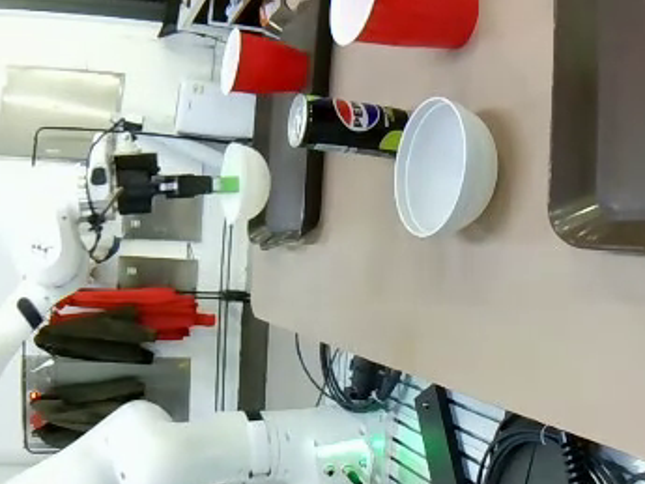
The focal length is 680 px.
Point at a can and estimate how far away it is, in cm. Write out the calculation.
Position in the image: (328, 124)
Edges: (344, 151), (350, 101)
Span in pixels = √((350 − 344)² + (151 − 101)²) = 50 px
Real span ≈ 4.9 cm
Depth = focal length × real span / span in pixels = 680 × 4.9 / 50 = 66.6 cm
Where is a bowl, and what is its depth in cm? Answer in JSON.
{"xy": [432, 146], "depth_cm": 57.1}
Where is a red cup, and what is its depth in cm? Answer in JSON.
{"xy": [391, 0], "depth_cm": 50.6}
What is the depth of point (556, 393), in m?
0.46
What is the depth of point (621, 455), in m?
0.59
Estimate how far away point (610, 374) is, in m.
0.42
